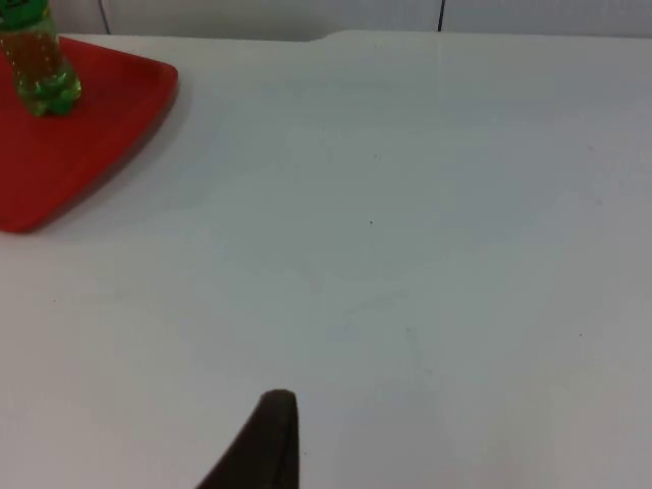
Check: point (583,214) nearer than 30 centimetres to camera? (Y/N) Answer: N
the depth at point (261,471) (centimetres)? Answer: 8.6
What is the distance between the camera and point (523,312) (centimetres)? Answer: 46.8
